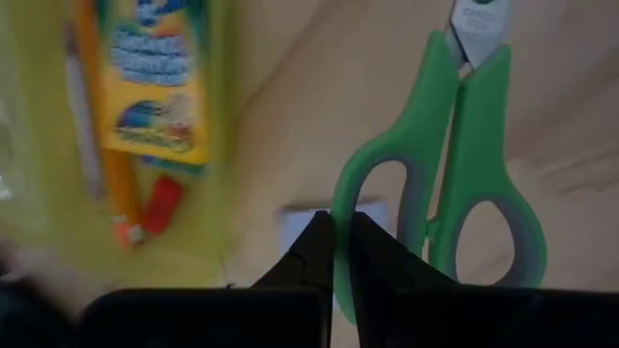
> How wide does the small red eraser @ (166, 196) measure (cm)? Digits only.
1.9
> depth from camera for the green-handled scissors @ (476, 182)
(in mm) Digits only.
114
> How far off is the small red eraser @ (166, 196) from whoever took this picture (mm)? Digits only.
217
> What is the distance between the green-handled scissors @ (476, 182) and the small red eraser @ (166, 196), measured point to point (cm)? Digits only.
19.1
